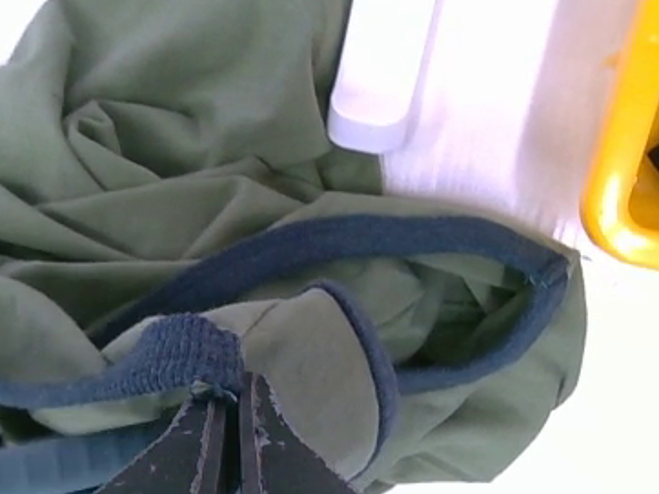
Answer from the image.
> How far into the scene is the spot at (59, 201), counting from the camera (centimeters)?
24.7 cm
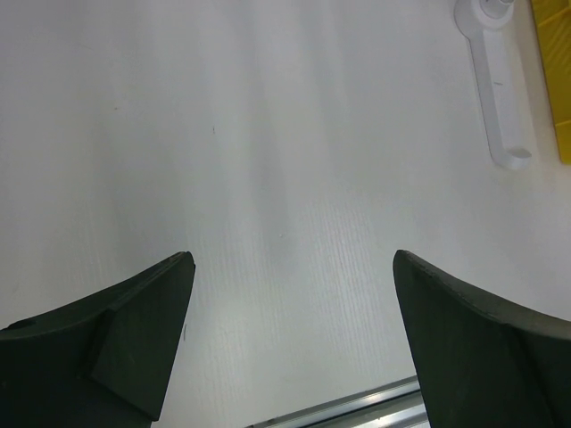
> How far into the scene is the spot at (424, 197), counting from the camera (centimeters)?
37.5 cm
